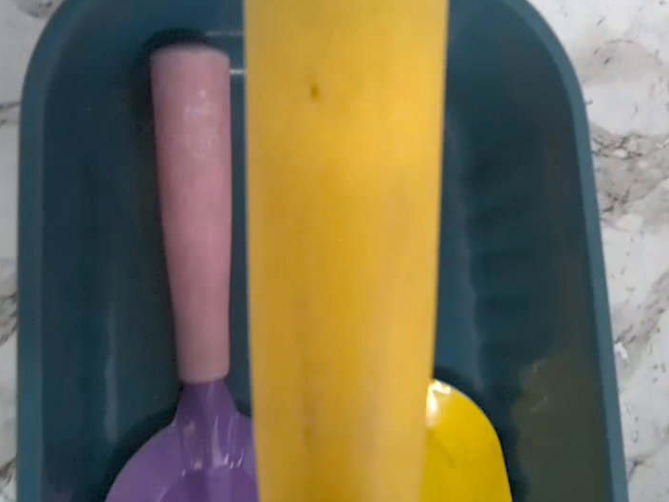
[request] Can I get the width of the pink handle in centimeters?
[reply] About 2.2 cm
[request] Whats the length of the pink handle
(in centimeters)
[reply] About 10.2 cm
